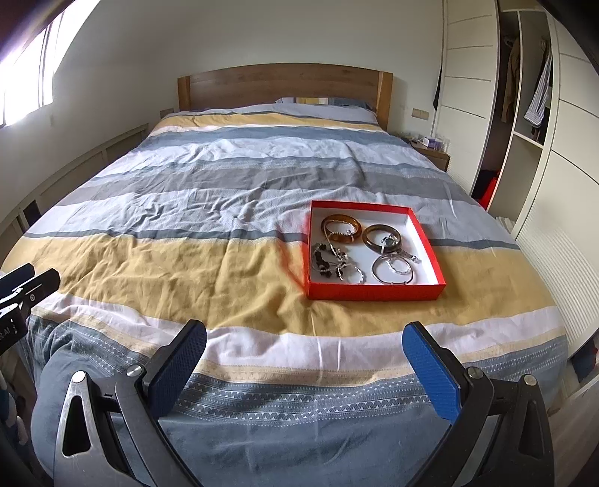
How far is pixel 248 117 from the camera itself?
132.8cm

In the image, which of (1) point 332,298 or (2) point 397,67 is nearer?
(1) point 332,298

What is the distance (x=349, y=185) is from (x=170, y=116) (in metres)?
1.685

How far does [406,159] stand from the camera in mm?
796

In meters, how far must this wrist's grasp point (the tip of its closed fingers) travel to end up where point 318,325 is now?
0.159

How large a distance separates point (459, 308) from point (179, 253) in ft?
1.544

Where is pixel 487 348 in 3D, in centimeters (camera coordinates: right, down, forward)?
(25.3, 12.8, 22.5)

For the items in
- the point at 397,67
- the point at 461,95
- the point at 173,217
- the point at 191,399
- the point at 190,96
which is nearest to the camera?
the point at 191,399

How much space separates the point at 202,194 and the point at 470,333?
2.018 feet

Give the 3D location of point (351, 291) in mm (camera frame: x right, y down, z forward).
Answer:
(62, 48, 299)

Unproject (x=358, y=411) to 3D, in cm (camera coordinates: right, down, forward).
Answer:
(5.2, 14.8, 18.0)

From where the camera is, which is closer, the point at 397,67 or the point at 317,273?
the point at 317,273

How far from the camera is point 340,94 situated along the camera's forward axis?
5.091 ft

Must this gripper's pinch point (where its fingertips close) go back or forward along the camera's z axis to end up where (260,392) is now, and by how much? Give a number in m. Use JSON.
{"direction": "forward", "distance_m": 0.072}

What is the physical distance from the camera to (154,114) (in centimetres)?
161.1

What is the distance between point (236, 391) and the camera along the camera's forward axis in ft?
0.654

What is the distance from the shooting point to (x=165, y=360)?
0.220ft

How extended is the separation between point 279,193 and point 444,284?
403 mm

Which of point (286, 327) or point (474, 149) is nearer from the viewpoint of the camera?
point (286, 327)

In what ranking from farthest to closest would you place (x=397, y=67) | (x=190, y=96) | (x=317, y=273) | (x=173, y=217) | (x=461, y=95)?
1. (x=190, y=96)
2. (x=397, y=67)
3. (x=461, y=95)
4. (x=173, y=217)
5. (x=317, y=273)

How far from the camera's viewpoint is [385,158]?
2.607ft

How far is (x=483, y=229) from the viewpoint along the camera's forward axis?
44.4 centimetres

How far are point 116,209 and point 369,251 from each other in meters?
0.645

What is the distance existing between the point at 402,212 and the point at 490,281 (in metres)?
0.229

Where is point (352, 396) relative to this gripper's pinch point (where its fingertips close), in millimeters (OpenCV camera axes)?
(47, 107, 71)

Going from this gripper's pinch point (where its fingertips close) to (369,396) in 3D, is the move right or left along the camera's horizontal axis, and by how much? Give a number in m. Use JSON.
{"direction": "right", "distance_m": 0.063}

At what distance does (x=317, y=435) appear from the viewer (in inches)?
6.32
